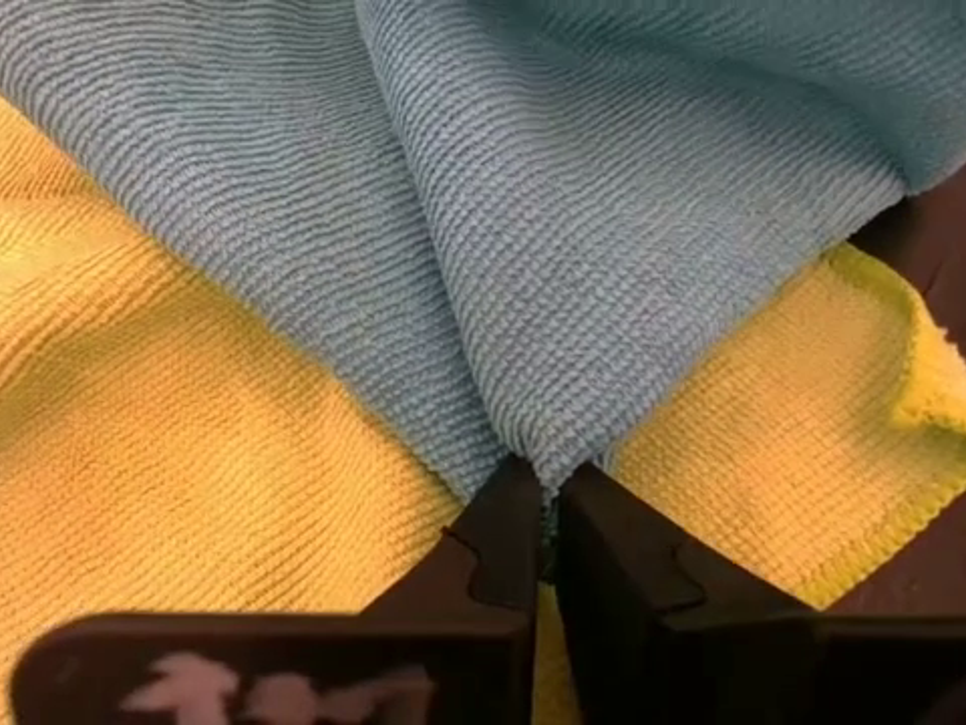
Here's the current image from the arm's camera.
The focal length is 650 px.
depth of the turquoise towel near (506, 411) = 10.0 centimeters.
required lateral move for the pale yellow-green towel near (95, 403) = Left.
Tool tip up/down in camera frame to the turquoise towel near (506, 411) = Up.
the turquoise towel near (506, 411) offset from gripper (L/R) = 0.6 centimeters to the left.
